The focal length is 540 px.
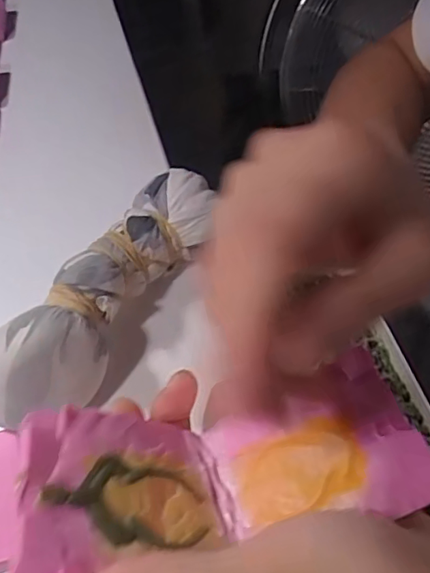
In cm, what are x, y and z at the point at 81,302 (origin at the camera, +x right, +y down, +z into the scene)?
(-6.5, 0.8, 25.7)

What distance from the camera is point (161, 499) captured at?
17.6 cm

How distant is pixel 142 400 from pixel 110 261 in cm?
7.1

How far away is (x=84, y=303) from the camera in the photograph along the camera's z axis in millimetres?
258

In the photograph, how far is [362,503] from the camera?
0.585 feet

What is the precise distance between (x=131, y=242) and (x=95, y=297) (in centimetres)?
3.4

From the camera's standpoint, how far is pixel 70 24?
2.179 feet

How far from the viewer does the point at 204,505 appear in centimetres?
18.4

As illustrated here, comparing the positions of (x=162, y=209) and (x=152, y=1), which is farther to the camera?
(x=152, y=1)

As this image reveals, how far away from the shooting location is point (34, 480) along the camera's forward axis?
6.11 inches

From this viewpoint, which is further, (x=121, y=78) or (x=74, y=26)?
(x=121, y=78)

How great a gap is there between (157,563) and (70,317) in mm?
125

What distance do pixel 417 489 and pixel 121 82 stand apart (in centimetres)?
79.7

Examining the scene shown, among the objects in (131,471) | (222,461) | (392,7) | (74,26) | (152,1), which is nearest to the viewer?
(131,471)

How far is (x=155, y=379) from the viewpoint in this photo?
0.277 metres

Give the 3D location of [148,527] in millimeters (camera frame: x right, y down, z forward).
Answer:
(-20, 72, 166)

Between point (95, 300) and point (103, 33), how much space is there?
60.4 centimetres

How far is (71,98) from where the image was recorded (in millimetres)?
780

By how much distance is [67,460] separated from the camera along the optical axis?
0.539 feet

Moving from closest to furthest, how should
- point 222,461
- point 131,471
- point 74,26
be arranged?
point 131,471 < point 222,461 < point 74,26

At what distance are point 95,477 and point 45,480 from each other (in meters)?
0.015

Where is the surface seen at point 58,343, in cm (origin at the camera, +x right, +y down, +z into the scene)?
(-6.9, 2.5, 23.7)
